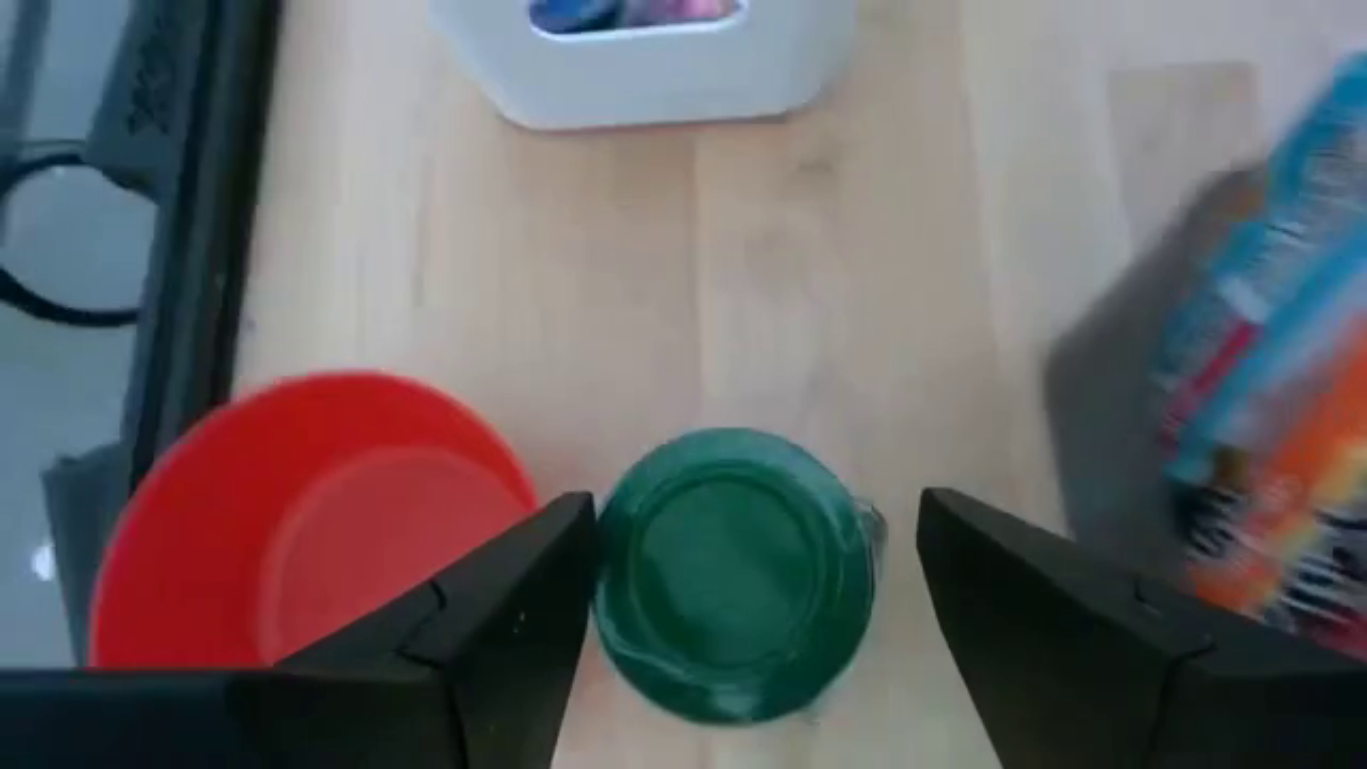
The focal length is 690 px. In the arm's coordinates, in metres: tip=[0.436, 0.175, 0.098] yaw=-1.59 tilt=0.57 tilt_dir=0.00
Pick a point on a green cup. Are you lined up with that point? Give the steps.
Green cup: at (733, 571)
Going straight down, the gripper lands at: (753, 512)
Gap right in the image ≈ -0.004 m
Gap up in the image ≈ -0.009 m
Image right, in the arm's axes = (cos(yaw), sin(yaw)) = (cos(-1.59), sin(-1.59)) = (-0.019, -1.000)
Image up, in the arm's axes = (-sin(yaw), cos(yaw)) = (1.000, -0.019)
Move = gap right · image right + gap up · image up = -0.004 · (-0.019, -1.000) + (-0.009) · (1.000, -0.019) = (-0.009, 0.004) m
New position = tip + move = (0.436, 0.175) + (-0.009, 0.004) = (0.427, 0.179) m
Length of the move = √((-0.009)² + 0.004²) = 0.010 m
Lined up (within 0.02 m)? 0.010 < 0.02, so yes
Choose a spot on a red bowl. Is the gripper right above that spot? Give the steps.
Red bowl: at (300, 532)
Going straight down, the gripper lands at: (753, 512)
Gap right in the image ≈ -0.125 m
Gap up in the image ≈ -0.001 m
Image right, in the arm's axes = (cos(yaw), sin(yaw)) = (cos(-1.59), sin(-1.59)) = (-0.019, -1.000)
Image up, in the arm's axes = (-sin(yaw), cos(yaw)) = (1.000, -0.019)
Move = gap right · image right + gap up · image up = -0.125 · (-0.019, -1.000) + (-0.001) · (1.000, -0.019) = (0.001, 0.125) m
New position = tip + move = (0.436, 0.175) + (0.001, 0.125) = (0.437, 0.300) m
Length of the move = √(0.001² + 0.125²) = 0.125 m
Lined up (within 0.02 m)? 0.125 ≥ 0.02, so no
